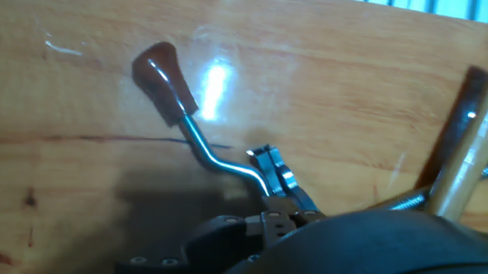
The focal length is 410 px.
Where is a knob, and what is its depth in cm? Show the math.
Pixel: (158, 75)
Edge pixels: (146, 50), (186, 114)
Apparent size = √((186 - 146)² + (114 - 50)²) = 75 px
Physical size ≈ 6.6 cm
Distance = focal length · physical size / apparent size = 410 · 6.6 / 75 = 36.1 cm
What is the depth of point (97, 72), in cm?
39.8
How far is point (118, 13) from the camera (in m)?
0.40
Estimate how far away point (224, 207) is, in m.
0.40
